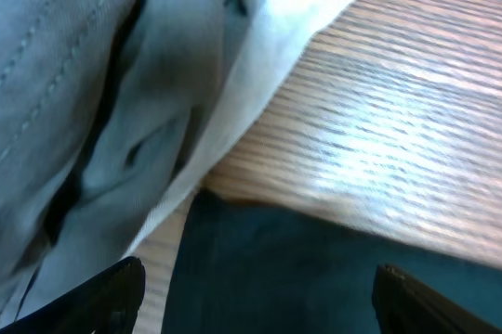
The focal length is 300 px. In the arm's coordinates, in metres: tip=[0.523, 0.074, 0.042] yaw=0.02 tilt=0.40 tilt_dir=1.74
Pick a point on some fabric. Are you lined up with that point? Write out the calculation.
Fabric: at (274, 270)
Where the gripper would land: (264, 233)
Error right in the image ≈ 0.006 m
Error up in the image ≈ -0.017 m
Image right, in the arm's axes = (cos(yaw), sin(yaw)) = (cos(0.02), sin(0.02)) = (1.000, 0.020)
Image up, in the arm's axes = (-sin(yaw), cos(yaw)) = (-0.020, 1.000)
Move = error right × image right + error up × image up = 0.006 × (1.000, 0.020) + (-0.017) × (-0.020, 1.000) = (0.006, -0.017) m
Target = tip + move = (0.523, 0.074) + (0.006, -0.017) = (0.529, 0.057) m
Distance to move = √(0.006² + (-0.017)²) = 0.018 m
Lined up (within 0.02 m)? 0.018 < 0.02, so yes
